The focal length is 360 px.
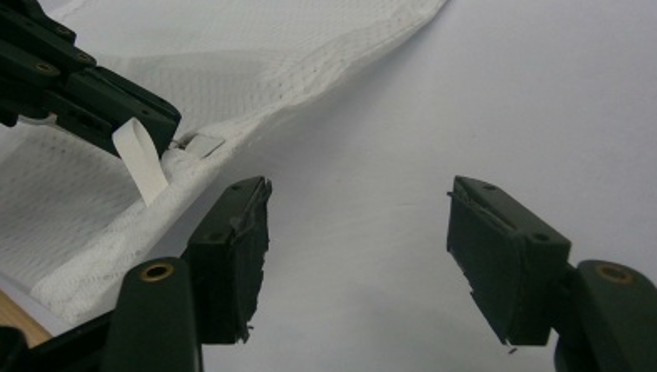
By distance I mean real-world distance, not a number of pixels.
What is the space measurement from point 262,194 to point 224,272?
0.086 ft

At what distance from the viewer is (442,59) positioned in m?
0.224

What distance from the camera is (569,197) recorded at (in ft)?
0.522

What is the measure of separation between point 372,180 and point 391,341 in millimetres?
74

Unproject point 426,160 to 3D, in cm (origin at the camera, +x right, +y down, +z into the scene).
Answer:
(4.8, -1.3, 18.1)

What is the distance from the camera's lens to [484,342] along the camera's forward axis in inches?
5.13

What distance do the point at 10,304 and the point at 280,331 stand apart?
13.6cm

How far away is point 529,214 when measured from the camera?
7.8 cm

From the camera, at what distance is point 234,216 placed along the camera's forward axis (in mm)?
76

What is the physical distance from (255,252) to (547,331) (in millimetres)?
61

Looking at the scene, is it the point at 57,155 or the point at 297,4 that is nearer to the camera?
the point at 57,155

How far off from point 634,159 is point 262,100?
19.1cm

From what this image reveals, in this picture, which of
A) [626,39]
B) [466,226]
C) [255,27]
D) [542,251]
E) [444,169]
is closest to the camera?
[542,251]

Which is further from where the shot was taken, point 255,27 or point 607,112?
point 255,27

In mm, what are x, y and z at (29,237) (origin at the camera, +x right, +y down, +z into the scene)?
(-156, 27, 188)

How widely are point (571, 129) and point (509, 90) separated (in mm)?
38

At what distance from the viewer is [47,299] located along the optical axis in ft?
0.473

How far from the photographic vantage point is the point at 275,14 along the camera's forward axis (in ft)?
0.952

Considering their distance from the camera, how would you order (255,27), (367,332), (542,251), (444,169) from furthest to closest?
1. (255,27)
2. (444,169)
3. (367,332)
4. (542,251)

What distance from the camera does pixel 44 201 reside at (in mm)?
201

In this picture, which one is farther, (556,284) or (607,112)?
(607,112)

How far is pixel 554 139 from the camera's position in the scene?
17.8 centimetres

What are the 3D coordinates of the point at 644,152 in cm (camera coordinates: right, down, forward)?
(14.7, -1.6, 16.8)
